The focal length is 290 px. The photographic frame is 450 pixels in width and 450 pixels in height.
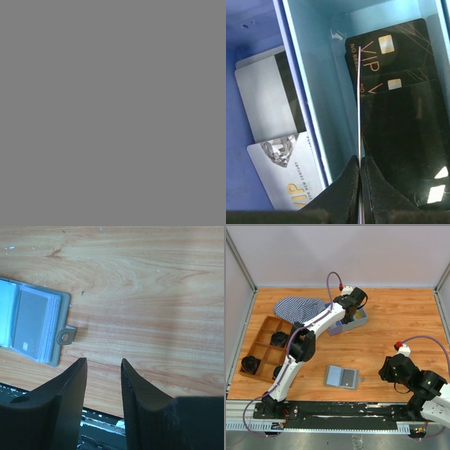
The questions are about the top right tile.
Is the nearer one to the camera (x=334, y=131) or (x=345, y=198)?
(x=345, y=198)

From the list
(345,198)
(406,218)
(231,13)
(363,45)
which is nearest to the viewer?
(406,218)

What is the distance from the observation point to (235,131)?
211mm

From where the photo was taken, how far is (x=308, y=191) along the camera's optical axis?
216 millimetres

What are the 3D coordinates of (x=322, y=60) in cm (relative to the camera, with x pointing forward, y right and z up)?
(18.6, -0.9, 3.2)

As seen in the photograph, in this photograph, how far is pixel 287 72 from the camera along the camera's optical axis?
0.700 feet

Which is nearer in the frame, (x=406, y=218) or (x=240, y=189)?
(x=406, y=218)

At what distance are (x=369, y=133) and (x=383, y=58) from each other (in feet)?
0.170

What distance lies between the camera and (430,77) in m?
0.188

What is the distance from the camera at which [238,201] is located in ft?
0.638

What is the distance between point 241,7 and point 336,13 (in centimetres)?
6.8

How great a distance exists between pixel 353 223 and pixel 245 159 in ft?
0.520

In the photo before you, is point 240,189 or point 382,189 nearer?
point 382,189

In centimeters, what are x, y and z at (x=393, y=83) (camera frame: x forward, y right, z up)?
(19.2, 3.7, 1.9)

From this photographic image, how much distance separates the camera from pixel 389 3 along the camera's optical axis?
20.7cm

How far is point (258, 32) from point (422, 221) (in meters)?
0.204

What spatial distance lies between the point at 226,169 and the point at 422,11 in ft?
0.549

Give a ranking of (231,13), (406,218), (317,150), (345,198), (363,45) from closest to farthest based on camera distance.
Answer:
(406,218)
(345,198)
(317,150)
(231,13)
(363,45)

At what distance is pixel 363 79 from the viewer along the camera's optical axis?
0.197m

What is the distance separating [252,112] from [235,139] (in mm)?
25

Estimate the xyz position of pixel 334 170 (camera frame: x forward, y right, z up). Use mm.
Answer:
(157, -2, -32)

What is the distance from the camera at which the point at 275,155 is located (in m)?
0.213

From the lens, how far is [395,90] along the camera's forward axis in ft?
0.628
